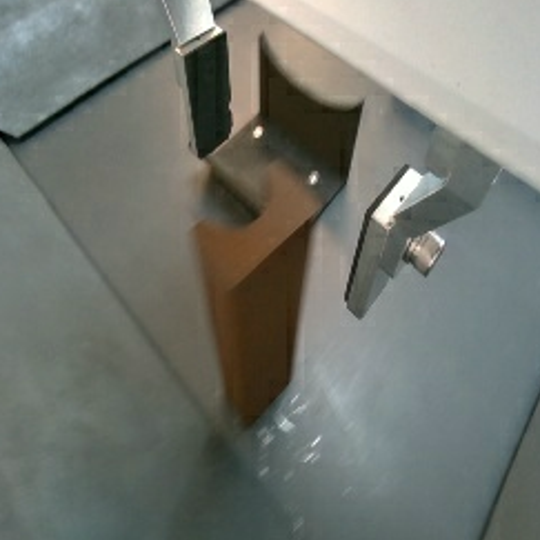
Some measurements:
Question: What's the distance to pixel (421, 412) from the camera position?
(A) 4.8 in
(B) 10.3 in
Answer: B

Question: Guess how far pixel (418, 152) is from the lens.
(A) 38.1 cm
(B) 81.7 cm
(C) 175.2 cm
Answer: A

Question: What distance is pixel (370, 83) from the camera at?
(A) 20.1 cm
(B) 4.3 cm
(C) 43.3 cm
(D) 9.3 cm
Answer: C

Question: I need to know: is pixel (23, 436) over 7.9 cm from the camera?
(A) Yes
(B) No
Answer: A

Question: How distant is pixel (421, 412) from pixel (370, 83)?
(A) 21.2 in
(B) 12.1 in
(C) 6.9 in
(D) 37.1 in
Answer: B

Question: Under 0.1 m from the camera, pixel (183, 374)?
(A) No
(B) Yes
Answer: A

